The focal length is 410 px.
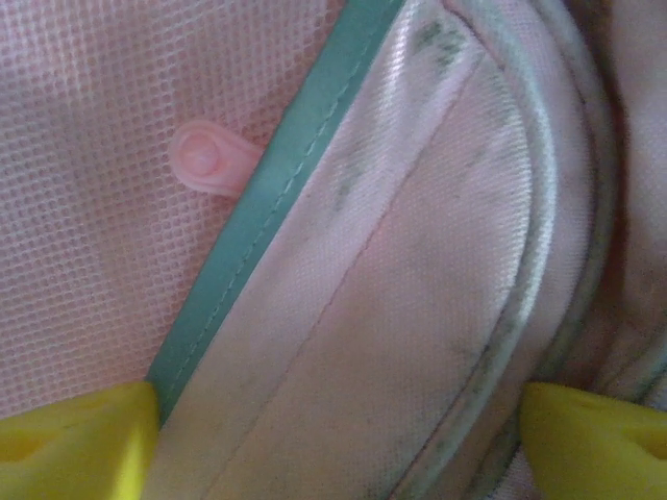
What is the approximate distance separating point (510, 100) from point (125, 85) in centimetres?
7.7

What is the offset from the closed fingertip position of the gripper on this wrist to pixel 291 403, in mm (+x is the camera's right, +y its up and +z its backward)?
(-10, 1, 3)

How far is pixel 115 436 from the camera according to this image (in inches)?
2.91

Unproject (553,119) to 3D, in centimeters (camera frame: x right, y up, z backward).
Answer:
(4.4, 2.6, -8.1)

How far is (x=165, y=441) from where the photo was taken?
9.1 cm

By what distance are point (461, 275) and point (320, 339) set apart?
0.108ft

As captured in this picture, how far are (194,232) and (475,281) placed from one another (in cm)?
6.0

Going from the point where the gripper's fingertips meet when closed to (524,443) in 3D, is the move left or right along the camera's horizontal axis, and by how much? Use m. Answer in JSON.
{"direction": "right", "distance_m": 0.040}

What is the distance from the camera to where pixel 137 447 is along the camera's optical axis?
0.267 ft

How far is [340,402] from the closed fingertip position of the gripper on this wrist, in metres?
0.004

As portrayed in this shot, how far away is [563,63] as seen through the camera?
8.0 cm

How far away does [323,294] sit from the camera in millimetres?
89

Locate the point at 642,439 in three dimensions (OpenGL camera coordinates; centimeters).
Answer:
(5.3, -3.2, -6.9)

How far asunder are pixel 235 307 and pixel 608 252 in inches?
3.12

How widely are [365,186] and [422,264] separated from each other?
0.066 ft

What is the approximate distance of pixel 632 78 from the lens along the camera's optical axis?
0.252ft

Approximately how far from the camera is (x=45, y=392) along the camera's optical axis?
8.9 centimetres

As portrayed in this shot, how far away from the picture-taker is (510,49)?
0.079 m

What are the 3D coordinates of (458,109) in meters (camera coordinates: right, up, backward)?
(0.025, 0.029, -0.082)

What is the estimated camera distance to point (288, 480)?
0.090m

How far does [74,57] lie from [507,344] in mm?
107
